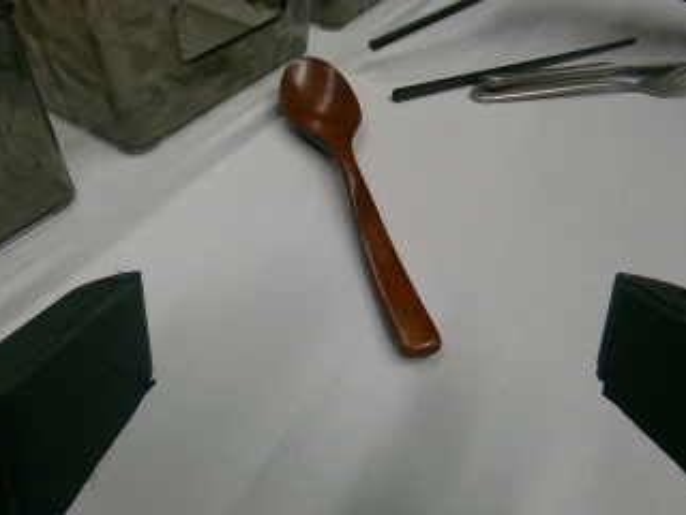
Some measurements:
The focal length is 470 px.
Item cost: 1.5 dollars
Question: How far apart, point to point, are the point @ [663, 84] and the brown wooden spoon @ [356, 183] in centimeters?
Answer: 25.8cm

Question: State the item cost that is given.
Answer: The item cost is 1.5 dollars.

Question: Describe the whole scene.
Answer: A brown wooden spoon lies on a white surface between two dark gripper fingers. Translucent grey containers stand at the upper left, and thin black sticks and metal utensils lie at the upper right.

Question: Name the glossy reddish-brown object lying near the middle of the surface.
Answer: It is a wooden spoon.

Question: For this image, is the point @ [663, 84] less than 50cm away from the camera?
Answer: Yes

